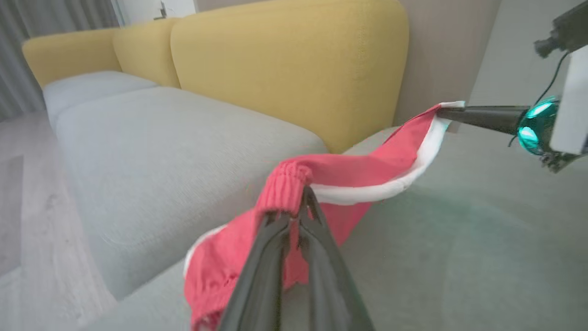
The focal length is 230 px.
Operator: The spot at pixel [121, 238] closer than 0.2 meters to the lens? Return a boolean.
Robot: false
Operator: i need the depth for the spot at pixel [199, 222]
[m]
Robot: 0.397 meters or so.
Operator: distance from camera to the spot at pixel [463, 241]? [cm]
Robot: Around 26.2 centimeters.
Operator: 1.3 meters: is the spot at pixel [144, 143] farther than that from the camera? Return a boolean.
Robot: false
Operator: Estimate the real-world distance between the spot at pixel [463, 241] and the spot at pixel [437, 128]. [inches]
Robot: Approximately 5.4 inches.
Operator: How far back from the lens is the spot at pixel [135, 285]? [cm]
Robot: About 35.2 centimeters.
